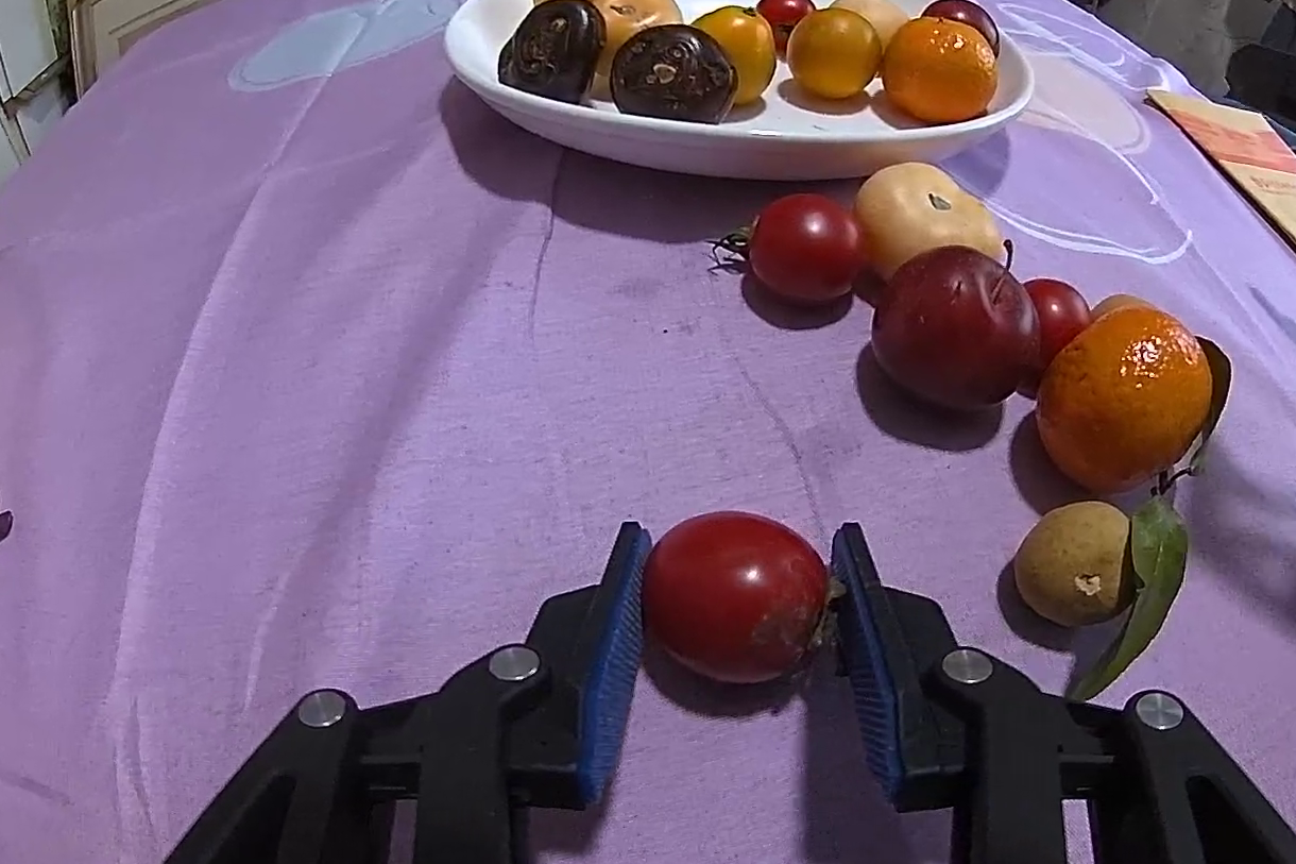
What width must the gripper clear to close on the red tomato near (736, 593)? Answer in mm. 31 mm
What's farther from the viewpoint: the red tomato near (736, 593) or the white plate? the white plate
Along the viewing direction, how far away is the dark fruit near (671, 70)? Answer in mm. 194 mm
